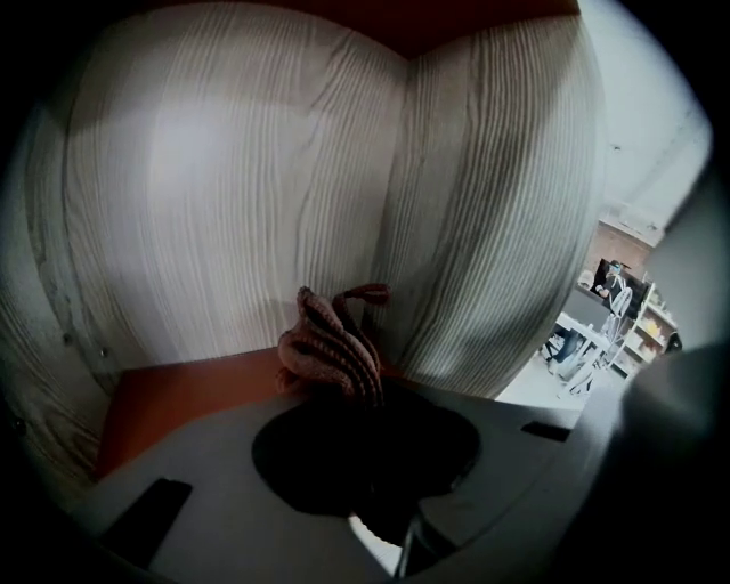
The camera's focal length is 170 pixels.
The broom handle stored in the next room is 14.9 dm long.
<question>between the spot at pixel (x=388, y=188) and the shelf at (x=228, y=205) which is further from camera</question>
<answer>The spot at pixel (x=388, y=188) is more distant.</answer>
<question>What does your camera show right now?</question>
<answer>A gripper is reaching into a wood-grain compartment with a crumpled reddish-brown cloth in it, and part of a bright room is visible on the right.</answer>
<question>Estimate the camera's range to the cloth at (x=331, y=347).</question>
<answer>Estimated at 9.2 centimetres.</answer>
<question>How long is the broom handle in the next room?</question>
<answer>The broom handle is 14.9 dm long.</answer>
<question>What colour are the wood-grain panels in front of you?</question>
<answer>They are greyish-beige with darker streaks.</answer>
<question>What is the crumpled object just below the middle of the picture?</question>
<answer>A reddish-brown textured cloth.</answer>
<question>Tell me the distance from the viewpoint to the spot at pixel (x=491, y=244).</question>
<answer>I'd say 7.2 centimetres.</answer>
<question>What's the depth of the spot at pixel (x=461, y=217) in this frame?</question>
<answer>That's 8.2 centimetres.</answer>
